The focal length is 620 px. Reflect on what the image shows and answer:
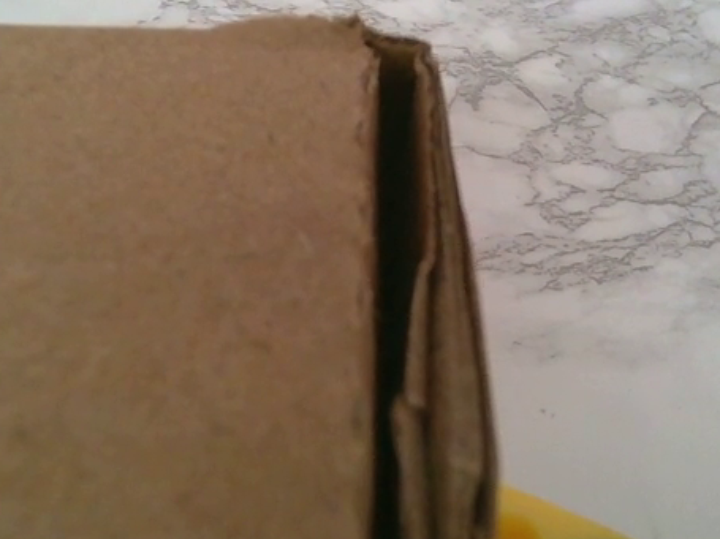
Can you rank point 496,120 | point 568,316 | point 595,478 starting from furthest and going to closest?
point 496,120
point 568,316
point 595,478

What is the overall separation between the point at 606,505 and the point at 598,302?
0.06 m

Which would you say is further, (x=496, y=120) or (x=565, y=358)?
(x=496, y=120)

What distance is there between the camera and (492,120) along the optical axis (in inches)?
9.49

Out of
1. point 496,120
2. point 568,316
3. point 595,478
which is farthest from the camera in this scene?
point 496,120

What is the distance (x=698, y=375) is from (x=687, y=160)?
8.5cm

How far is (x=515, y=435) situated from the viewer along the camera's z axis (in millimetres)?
189

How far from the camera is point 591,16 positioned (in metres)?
0.27

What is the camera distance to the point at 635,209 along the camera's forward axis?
223mm

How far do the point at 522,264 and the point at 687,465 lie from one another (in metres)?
0.08

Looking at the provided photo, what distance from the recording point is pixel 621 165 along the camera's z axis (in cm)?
23.1

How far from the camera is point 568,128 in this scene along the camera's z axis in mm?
239

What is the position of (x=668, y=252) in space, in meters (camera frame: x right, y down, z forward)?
(0.108, -0.006, 0.215)

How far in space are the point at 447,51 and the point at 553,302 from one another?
0.386 feet

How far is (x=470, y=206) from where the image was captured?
22.4 cm

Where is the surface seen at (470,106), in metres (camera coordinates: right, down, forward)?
(0.044, -0.065, 0.244)

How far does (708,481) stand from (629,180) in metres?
0.10

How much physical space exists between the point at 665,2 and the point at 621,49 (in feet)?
0.13

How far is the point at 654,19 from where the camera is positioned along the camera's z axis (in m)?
0.26

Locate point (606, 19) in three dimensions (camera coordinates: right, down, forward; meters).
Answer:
(0.108, -0.109, 0.264)

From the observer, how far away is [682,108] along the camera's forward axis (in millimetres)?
243

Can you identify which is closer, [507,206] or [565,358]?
[565,358]

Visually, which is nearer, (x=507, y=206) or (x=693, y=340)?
(x=693, y=340)
